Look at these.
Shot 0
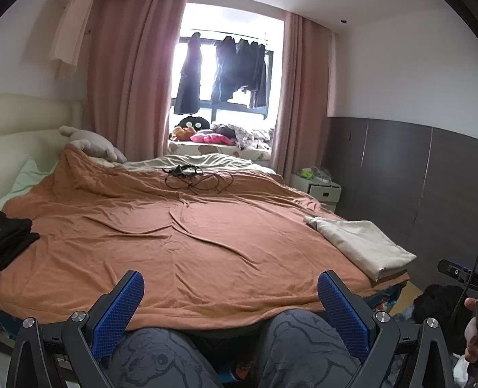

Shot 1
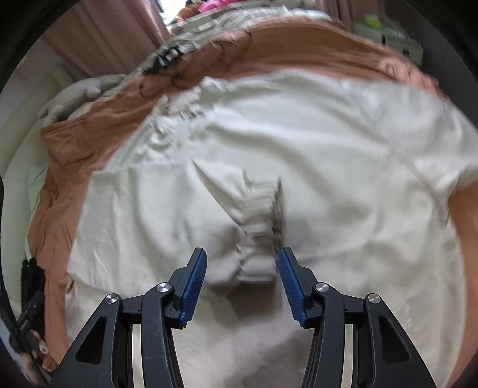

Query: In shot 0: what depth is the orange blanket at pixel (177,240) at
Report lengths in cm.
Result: 64.4
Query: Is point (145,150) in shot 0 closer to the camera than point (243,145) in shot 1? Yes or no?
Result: no
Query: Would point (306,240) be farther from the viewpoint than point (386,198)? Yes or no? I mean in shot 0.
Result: no
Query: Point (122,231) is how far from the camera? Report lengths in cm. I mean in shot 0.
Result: 63.5
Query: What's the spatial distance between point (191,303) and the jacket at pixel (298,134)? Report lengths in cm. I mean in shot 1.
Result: 23.9
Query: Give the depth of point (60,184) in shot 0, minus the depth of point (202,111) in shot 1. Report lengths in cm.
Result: 51.8
